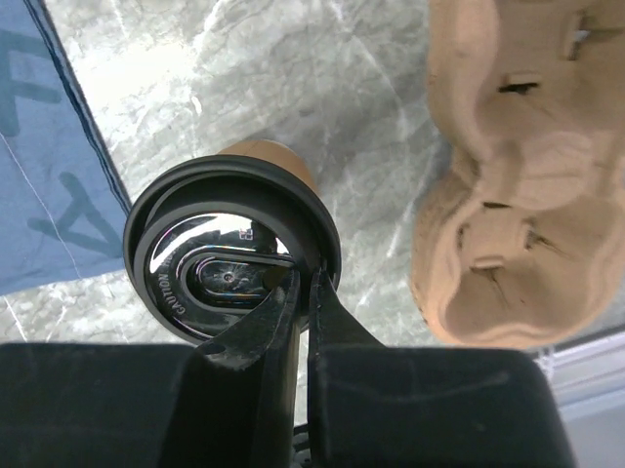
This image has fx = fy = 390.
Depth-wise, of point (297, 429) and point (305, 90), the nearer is point (297, 429).
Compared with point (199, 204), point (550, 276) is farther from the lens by 0.093 m.
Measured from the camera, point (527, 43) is 0.184 m away.
